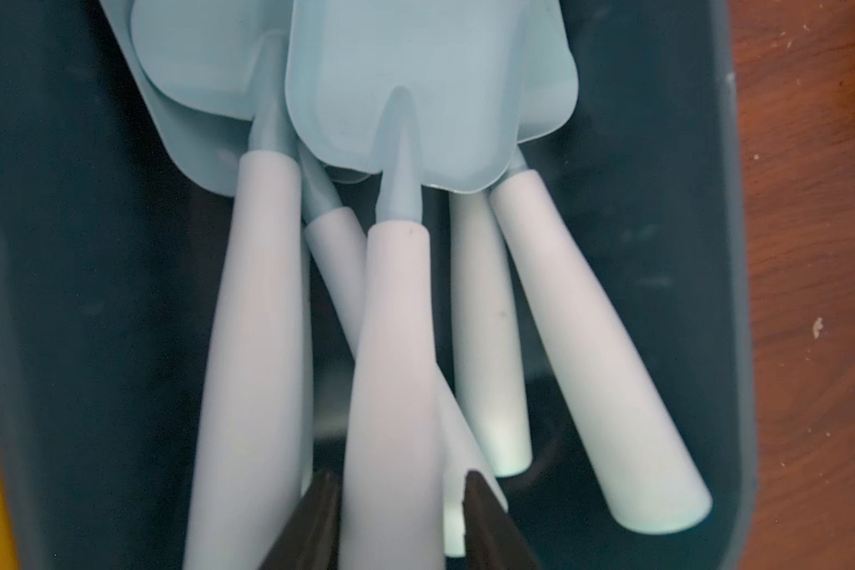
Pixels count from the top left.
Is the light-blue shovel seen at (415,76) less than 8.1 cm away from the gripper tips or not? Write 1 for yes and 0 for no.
0
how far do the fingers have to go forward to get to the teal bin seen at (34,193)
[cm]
0.7
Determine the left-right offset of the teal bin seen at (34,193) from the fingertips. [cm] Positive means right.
-7.0
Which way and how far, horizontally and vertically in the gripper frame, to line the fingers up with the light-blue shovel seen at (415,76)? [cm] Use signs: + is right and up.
0.6, 8.1
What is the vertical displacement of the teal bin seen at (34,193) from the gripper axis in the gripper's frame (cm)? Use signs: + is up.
6.5
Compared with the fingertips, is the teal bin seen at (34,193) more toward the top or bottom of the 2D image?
top
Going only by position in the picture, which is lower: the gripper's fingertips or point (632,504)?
point (632,504)
